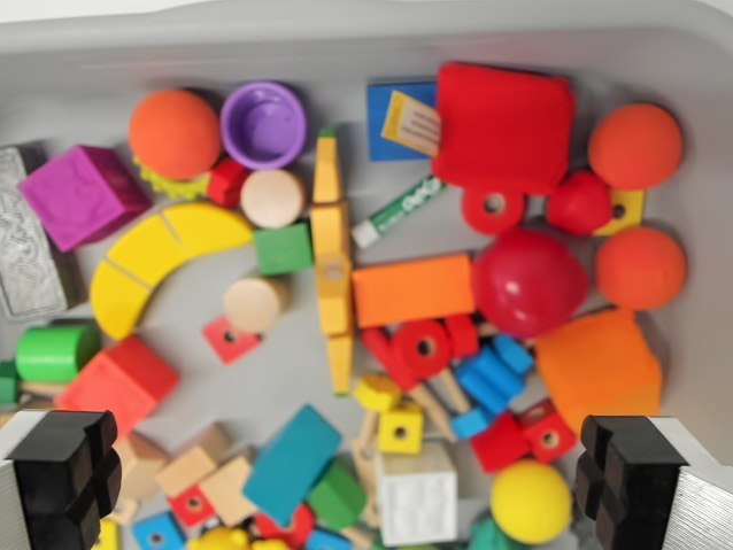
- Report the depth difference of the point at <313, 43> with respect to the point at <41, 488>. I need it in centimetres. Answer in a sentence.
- From the viewpoint, the point at <313, 43> is farther than the point at <41, 488> by approximately 24.1 cm.
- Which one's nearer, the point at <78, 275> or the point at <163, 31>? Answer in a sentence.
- Of the point at <78, 275> and the point at <163, 31>, nearest the camera position is the point at <163, 31>.
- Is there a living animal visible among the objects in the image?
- No, there is not.
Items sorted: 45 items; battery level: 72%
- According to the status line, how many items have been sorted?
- A total of 45 items have been sorted.
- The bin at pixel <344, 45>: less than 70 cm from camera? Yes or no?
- yes
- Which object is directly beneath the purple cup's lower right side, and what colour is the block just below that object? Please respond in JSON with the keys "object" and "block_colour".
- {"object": "round light wooden piece", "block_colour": "green"}
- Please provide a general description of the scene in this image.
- The image shows a grey bin viewed from above, holding many colourful toy blocks, balls and other small objects in a loose arrangement. Two dark gripper fingers are visible at the lower left and lower right edges of the view.
